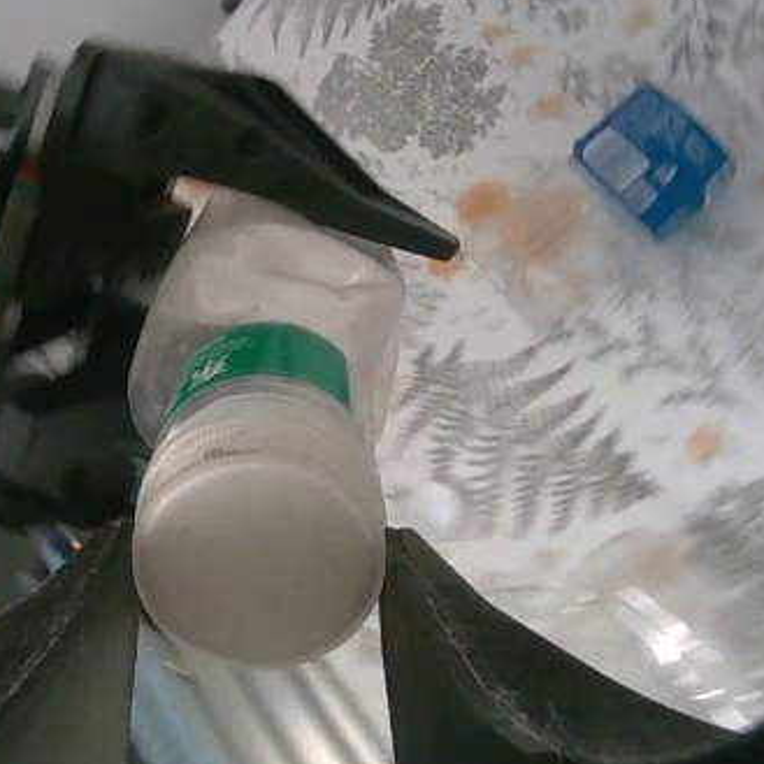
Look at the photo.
**Question:** Does a leftward nudge carry the white bottle cap @ (261, 519) away from the centre or toward the centre of the image?
**Answer:** away from the centre

**Question:** Would cropping away the left half of this picture keep the white bottle cap @ (261, 519) in view?
**Answer:** no

